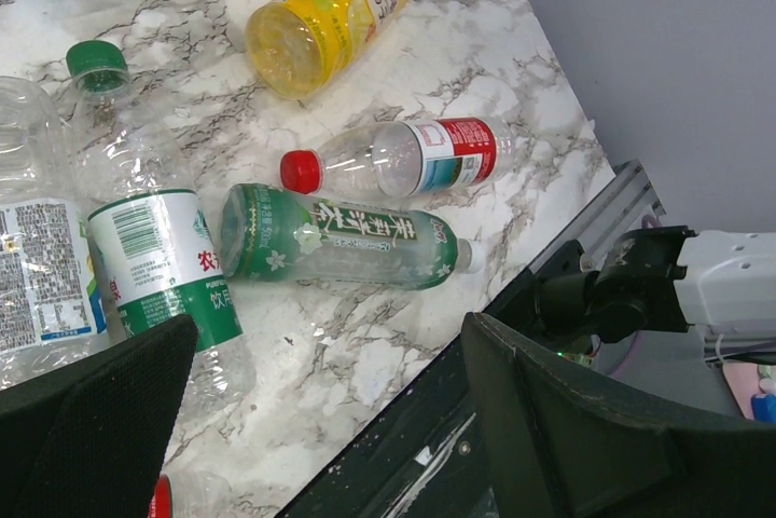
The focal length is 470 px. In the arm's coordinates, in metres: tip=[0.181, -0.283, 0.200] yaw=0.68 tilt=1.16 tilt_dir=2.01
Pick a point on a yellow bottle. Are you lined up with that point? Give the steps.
Yellow bottle: at (309, 35)
Going straight down, the gripper lands at: (219, 343)
Error right in the image ≈ 0.046 m
Error up in the image ≈ 0.210 m
Image right, in the arm's axes = (cos(yaw), sin(yaw)) = (cos(0.68), sin(0.68)) = (0.778, 0.629)
Image up, in the arm's axes = (-sin(yaw), cos(yaw)) = (-0.629, 0.778)
Move = error right · image right + error up · image up = 0.046 · (0.778, 0.629) + 0.210 · (-0.629, 0.778) = (-0.096, 0.192) m
New position = tip + move = (0.181, -0.283) + (-0.096, 0.192) = (0.085, -0.091) m
Length of the move = √((-0.096)² + 0.192²) = 0.215 m
Lined up (within 0.02 m)? 0.215 ≥ 0.02, so no
